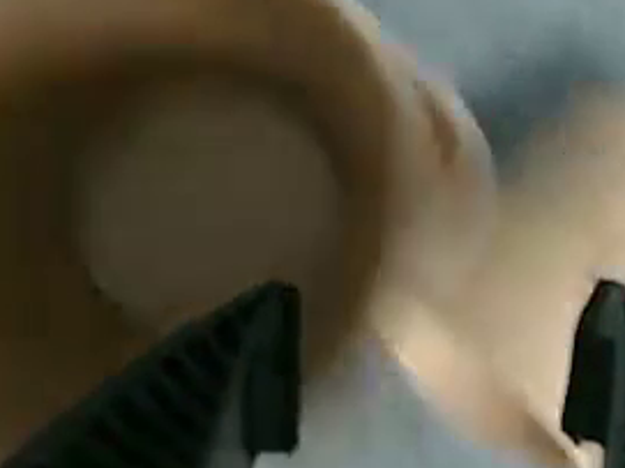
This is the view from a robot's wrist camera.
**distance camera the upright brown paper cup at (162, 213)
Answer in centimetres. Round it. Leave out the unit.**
29

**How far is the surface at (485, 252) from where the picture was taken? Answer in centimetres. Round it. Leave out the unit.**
26

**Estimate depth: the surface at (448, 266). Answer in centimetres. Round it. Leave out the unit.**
26

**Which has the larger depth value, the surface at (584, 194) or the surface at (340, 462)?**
surface at (340, 462)

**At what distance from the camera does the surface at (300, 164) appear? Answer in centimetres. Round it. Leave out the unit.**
30

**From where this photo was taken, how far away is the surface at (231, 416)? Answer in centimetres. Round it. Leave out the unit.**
11

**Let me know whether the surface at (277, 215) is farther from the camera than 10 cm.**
yes

